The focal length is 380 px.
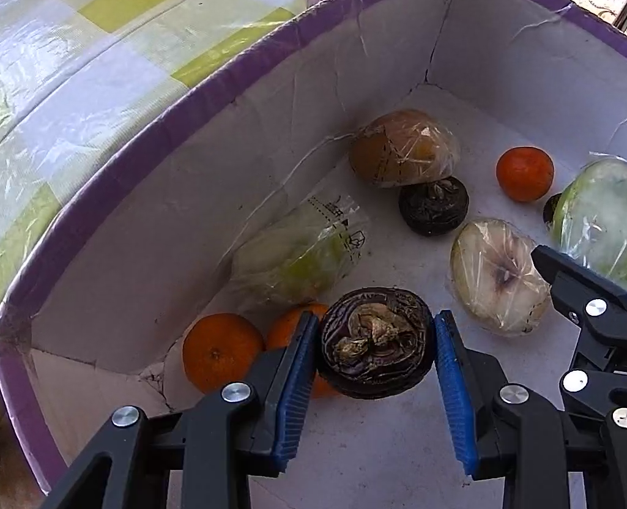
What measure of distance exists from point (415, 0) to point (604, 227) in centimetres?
15.7

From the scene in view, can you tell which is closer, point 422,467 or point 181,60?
point 181,60

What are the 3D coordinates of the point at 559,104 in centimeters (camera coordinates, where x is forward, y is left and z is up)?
(21.0, -17.1, 10.6)

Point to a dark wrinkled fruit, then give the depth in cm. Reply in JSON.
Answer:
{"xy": [375, 342], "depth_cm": 10.7}

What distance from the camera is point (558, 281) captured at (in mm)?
118

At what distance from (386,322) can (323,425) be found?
0.306ft

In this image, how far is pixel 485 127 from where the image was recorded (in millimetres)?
250

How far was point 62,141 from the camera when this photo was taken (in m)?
0.11

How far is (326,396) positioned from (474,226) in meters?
0.12

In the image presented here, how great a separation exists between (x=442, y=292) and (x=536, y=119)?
15.5cm

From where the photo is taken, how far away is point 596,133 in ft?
0.67

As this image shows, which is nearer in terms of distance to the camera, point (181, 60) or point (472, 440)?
point (472, 440)

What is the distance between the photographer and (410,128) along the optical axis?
0.624ft

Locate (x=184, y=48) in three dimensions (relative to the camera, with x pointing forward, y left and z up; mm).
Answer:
(124, 53, 77)

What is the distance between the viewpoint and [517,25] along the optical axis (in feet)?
0.61

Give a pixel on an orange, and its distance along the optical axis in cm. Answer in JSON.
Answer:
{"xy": [523, 172], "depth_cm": 20.1}

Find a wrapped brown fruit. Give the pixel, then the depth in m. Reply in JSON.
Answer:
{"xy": [404, 155], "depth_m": 0.188}

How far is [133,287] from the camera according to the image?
133mm

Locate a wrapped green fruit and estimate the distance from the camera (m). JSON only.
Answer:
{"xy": [298, 252], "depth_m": 0.156}

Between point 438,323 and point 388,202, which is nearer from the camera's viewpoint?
point 438,323

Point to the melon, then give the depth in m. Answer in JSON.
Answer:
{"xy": [615, 227], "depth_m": 0.110}

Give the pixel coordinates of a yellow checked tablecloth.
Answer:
(40, 7)

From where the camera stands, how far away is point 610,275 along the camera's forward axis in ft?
0.36
